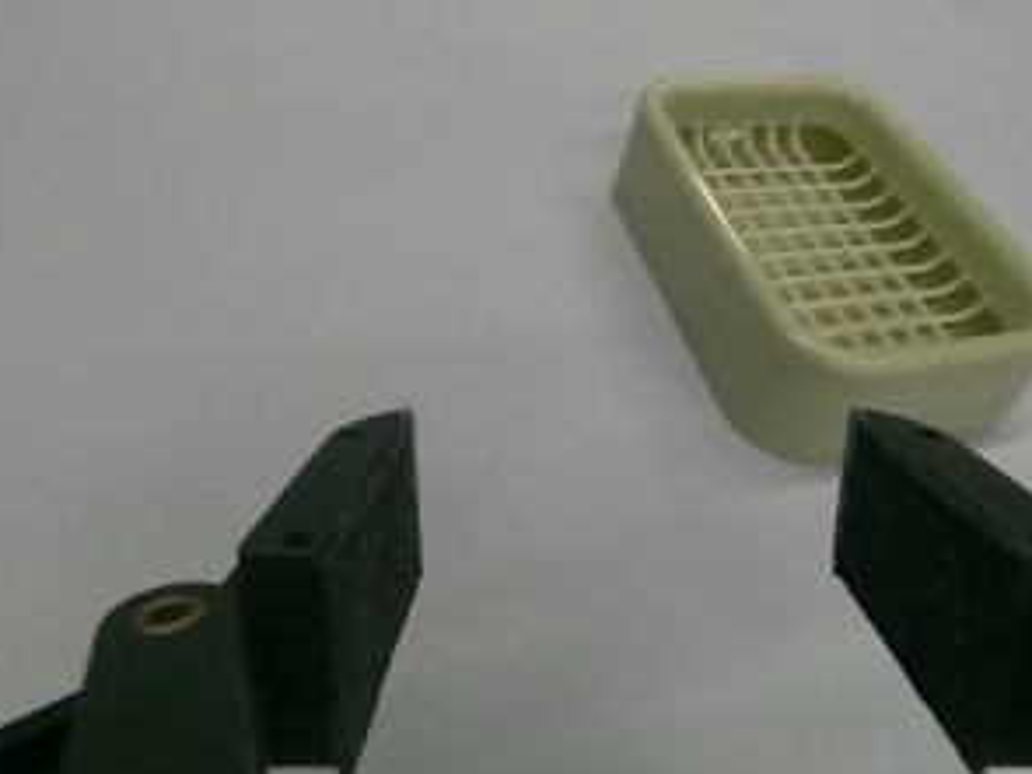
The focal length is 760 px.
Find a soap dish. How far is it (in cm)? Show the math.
Position in the image: (837, 264)
Opposite edges: (641, 97), (977, 433)
Size in the image = √((977 - 641)² + (433 - 97)²) = 475 px
True size ≈ 13.1 cm
Distance from the camera = focal length × true size / size in the image = 760 × 13.1 / 475 = 21.0 cm
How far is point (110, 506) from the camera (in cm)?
15.6
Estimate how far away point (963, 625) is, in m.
0.08
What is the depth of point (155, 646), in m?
0.06
